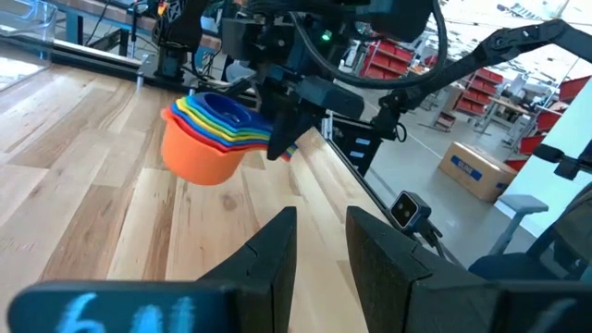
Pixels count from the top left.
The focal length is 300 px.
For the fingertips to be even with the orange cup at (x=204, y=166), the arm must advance 17.6 centimeters.
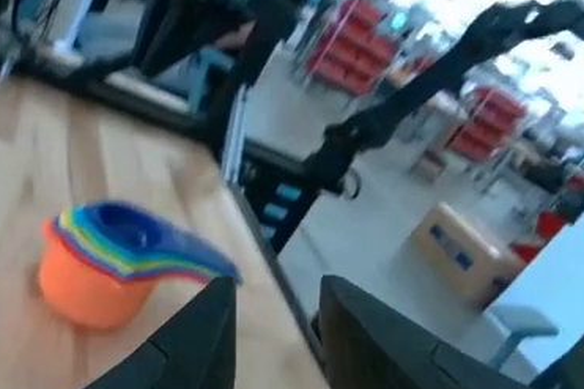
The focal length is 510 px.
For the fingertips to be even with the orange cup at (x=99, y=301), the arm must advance 20.8 centimeters.
